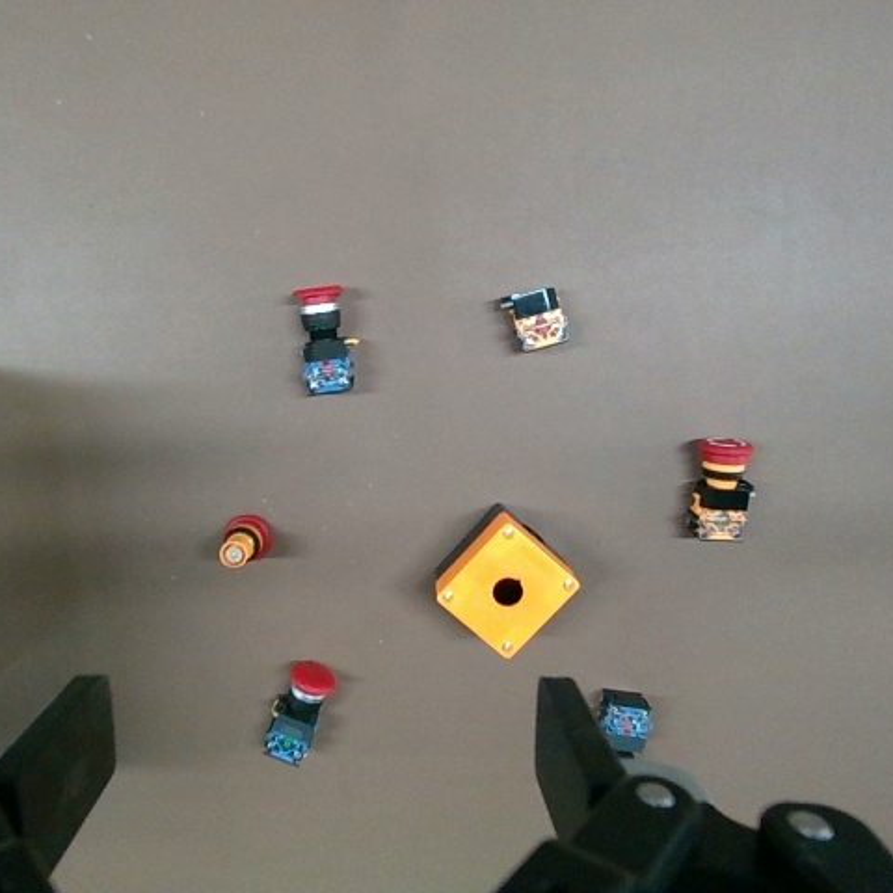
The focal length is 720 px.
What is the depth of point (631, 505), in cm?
56.0
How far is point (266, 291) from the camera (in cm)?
54.4
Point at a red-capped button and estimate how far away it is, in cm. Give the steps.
Location: (311, 678)
Edges: (293, 668), (334, 689)
Apparent size = √((334 - 293)² + (689 - 668)²) = 46 px
Physical size ≈ 3.7 cm
Distance = focal length × physical size / apparent size = 720 × 3.7 / 46 = 57.9 cm
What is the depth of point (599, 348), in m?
0.540
